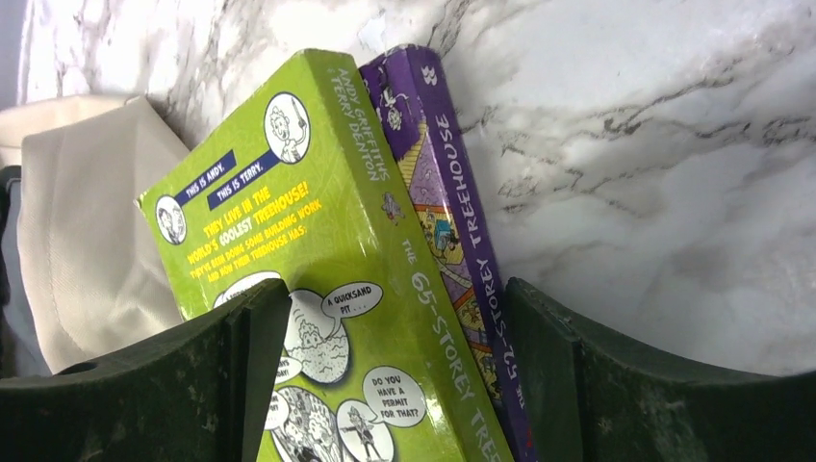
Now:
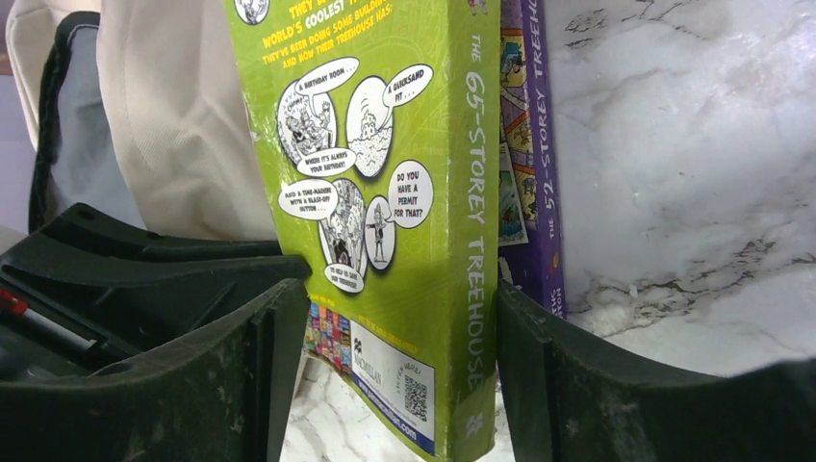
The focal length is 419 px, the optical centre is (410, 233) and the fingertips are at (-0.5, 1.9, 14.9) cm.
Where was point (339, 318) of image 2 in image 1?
out of view
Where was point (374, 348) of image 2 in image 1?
out of view
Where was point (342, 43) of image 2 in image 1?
[257, 258]
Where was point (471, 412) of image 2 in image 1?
out of view
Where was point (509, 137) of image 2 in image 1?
[458, 313]
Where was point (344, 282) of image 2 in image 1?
out of view
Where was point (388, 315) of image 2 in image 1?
out of view
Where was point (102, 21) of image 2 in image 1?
[22, 202]
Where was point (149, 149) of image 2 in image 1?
[79, 331]
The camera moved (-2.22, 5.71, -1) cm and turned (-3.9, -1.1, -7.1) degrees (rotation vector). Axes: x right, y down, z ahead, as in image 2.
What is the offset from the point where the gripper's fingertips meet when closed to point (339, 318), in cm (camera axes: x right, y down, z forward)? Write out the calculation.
In image 1: out of view, so can't triangulate
Depth by eye ~ 18.4 cm
Right of the camera = (x - centre x) * depth / focal length = (339 - 410) * 18.4 / 419 = -3.1 cm
Down from the camera = (y - centre y) * depth / focal length = (318 - 233) * 18.4 / 419 = 3.7 cm
Offset = (right, down, depth) - fingertips = (-3.1, 3.7, 18.4) - (-0.5, 1.9, 14.9) = (-2.6, 1.8, 3.5) cm
Would the fingertips close on that exact spot? no
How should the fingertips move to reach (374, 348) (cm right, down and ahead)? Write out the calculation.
In image 1: out of view, so can't triangulate
Depth by eye ~ 16.3 cm
Right of the camera = (x - centre x) * depth / focal length = (374 - 410) * 16.3 / 419 = -1.4 cm
Down from the camera = (y - centre y) * depth / focal length = (348 - 233) * 16.3 / 419 = 4.5 cm
Offset = (right, down, depth) - fingertips = (-1.4, 4.5, 16.3) - (-0.5, 1.9, 14.9) = (-0.9, 2.6, 1.4) cm
Would the fingertips close on that exact spot? no
